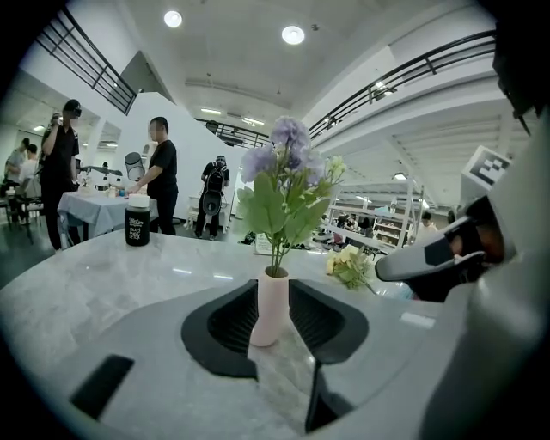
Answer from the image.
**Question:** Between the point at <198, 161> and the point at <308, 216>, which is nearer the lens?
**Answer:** The point at <308, 216>.

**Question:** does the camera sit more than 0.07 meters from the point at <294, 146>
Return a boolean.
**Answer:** True

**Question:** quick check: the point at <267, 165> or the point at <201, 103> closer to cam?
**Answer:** The point at <267, 165>.

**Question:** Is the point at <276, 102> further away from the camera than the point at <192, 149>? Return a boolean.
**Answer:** True

